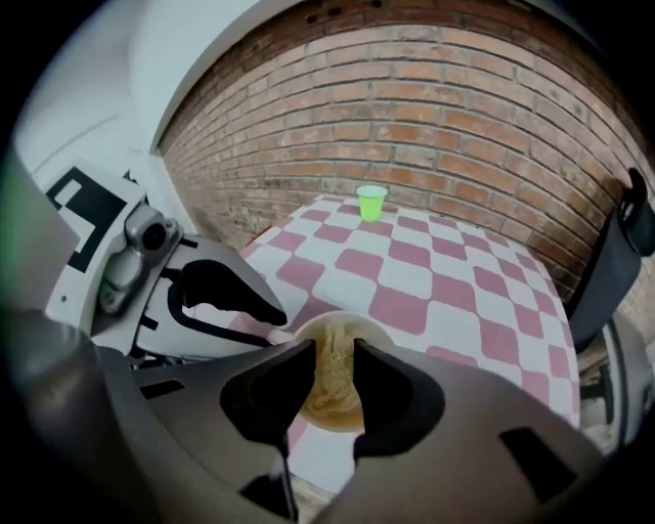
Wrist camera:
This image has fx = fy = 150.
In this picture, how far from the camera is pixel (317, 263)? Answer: ~29.8 centimetres.
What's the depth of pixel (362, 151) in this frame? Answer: ~40.2 centimetres.
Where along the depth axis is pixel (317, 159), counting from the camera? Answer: ~48.3 centimetres.
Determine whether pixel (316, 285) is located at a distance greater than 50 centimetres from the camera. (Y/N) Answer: N.
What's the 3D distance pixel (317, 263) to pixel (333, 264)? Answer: ~3.0 centimetres.
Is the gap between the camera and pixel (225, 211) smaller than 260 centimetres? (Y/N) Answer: Y.
